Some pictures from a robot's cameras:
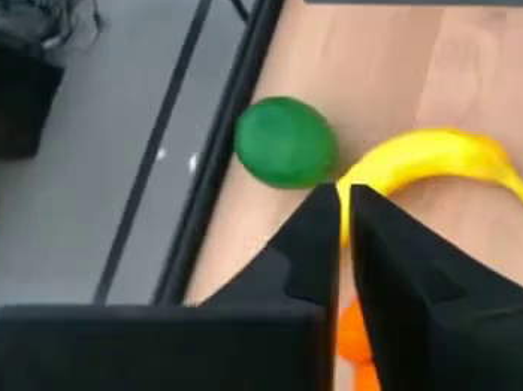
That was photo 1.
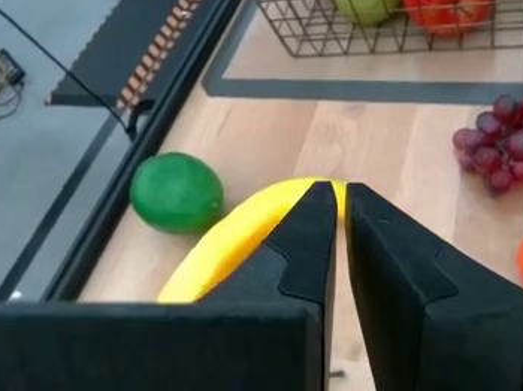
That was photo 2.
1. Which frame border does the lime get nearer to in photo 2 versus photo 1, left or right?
Left.
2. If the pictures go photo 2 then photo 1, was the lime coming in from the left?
Yes.
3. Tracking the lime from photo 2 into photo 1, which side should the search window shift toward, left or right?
Right.
